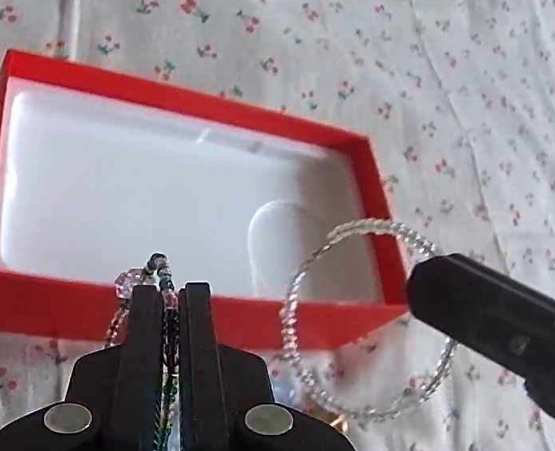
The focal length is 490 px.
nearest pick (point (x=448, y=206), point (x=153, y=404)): point (x=153, y=404)
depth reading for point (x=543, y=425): 35 cm
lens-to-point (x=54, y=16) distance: 28 cm
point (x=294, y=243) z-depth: 27 cm
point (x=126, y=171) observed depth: 23 cm
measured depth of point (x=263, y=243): 26 cm
